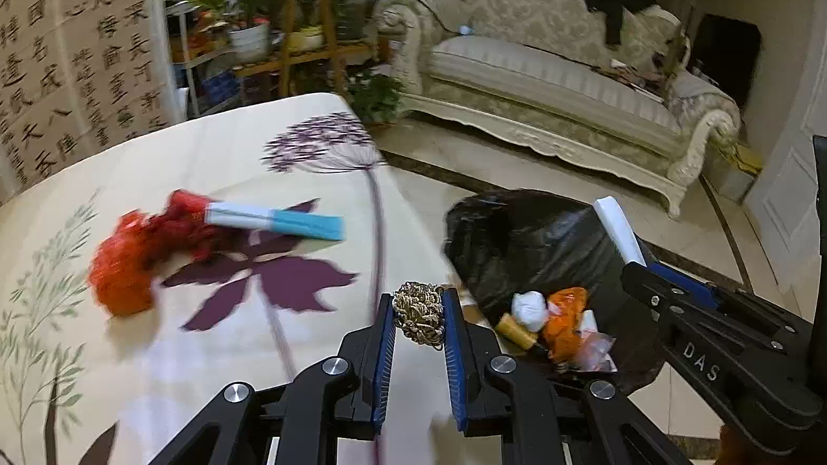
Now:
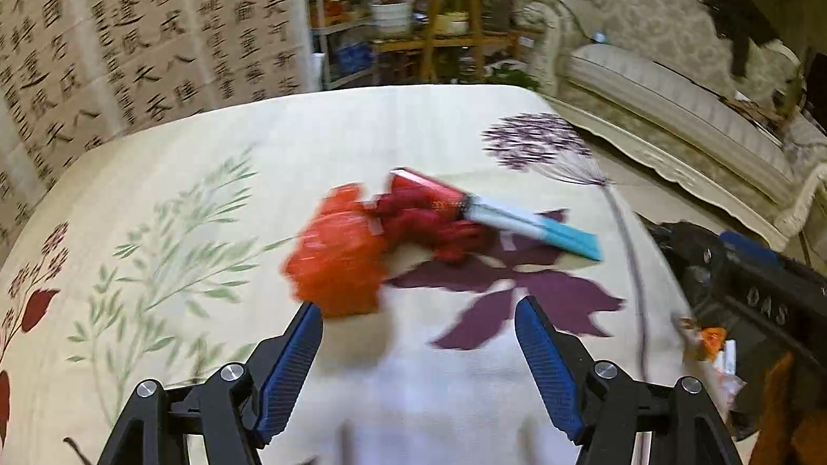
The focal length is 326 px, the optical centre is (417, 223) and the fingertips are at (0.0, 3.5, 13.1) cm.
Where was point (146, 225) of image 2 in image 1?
[28, 271]
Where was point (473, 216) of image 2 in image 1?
[209, 219]
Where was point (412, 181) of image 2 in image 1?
[179, 199]
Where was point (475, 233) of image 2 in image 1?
[215, 233]
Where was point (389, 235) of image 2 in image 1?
[154, 246]
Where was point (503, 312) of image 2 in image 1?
[237, 297]
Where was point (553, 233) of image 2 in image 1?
[280, 222]
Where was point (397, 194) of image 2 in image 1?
[161, 213]
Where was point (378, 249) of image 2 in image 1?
[145, 259]
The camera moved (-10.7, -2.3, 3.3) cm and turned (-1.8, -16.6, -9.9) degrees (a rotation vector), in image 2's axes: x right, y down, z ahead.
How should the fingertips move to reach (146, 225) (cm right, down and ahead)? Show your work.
Match in image 1: (28, 271)
Lens distortion: too large to triangulate
Estimated depth ≈ 21.0 cm
Right of the camera ≈ -23.5 cm
Down from the camera ≈ 0.2 cm
Offset = (right, down, depth) - fingertips = (-23.5, 0.2, 21.0) - (0.0, 3.5, 13.1) = (-23.5, -3.3, 7.9) cm
Between the fingers? no
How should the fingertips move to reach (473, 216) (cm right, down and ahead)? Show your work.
Match in image 1: (209, 219)
Lens distortion: too large to triangulate
Estimated depth ≈ 17.8 cm
Right of the camera = (x - centre x) · depth / focal length = (473 - 417) · 17.8 / 326 = 3.1 cm
Down from the camera = (y - centre y) · depth / focal length = (216 - 223) · 17.8 / 326 = -0.4 cm
Offset = (right, down, depth) - fingertips = (3.1, -0.4, 17.8) - (0.0, 3.5, 13.1) = (3.1, -3.9, 4.7) cm
Between the fingers? no
